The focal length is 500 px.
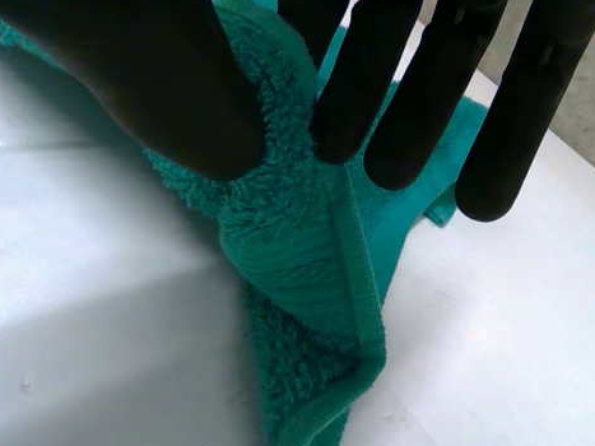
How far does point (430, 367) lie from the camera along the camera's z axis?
196mm

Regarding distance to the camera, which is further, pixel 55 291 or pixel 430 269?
pixel 430 269

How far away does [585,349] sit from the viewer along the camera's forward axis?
0.259 metres

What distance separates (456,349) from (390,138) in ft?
0.397

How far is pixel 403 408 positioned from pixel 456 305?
2.92 inches

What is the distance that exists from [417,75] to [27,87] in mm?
158

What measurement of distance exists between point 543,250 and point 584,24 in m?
0.249

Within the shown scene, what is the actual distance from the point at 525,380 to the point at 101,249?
0.600ft

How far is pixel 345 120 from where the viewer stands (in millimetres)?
121

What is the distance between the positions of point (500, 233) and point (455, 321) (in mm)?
111

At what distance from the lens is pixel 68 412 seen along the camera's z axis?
12.8 cm

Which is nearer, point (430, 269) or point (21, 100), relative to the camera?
point (21, 100)

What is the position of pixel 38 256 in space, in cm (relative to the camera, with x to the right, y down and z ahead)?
(-7.6, 1.0, 15.3)

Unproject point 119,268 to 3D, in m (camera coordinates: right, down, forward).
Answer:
(-0.056, 0.014, 0.162)

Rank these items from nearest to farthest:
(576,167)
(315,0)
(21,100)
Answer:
(315,0)
(21,100)
(576,167)

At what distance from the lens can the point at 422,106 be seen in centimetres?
12.6

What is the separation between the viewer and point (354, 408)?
0.548ft

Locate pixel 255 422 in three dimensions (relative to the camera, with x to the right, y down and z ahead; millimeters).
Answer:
(-12, 57, 146)

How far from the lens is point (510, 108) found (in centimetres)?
11.8

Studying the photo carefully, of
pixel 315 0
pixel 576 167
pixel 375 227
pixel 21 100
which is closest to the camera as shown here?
pixel 315 0

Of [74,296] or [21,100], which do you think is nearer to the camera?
[74,296]

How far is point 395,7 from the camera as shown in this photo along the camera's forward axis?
12.4 centimetres

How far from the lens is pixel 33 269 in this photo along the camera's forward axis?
150 mm
